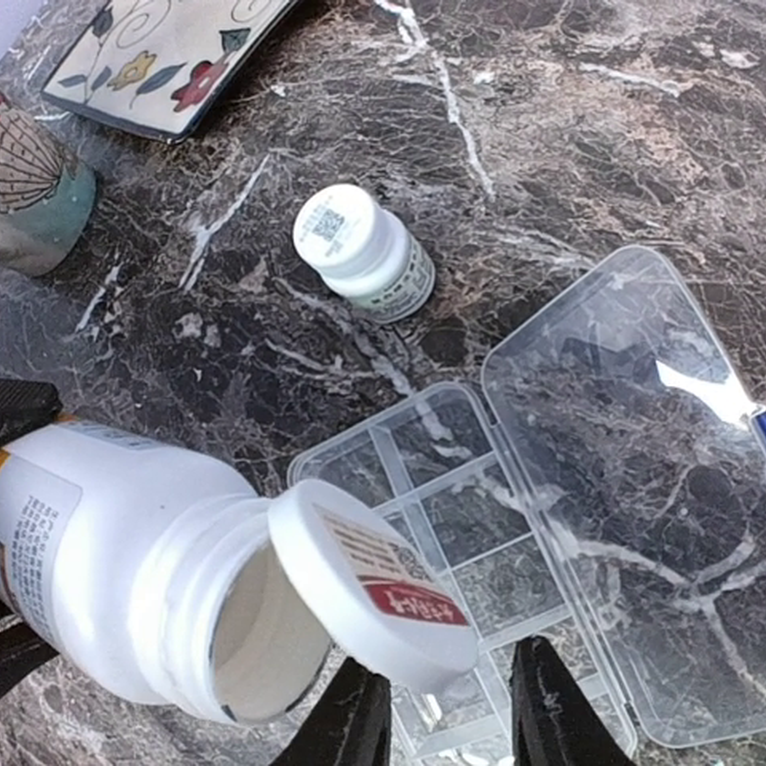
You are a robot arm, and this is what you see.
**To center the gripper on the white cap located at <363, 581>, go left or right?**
left

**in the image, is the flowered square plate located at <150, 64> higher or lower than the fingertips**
higher

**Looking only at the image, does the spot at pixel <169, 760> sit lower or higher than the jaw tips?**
lower

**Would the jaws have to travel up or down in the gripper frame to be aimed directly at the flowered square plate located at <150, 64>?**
up

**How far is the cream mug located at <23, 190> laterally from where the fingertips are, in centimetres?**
left by 20.8 centimetres

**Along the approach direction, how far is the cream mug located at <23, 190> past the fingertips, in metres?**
0.156 metres

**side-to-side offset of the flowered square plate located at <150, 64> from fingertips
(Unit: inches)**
left by 7.0 inches

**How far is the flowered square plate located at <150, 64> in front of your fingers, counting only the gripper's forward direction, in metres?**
0.246 metres

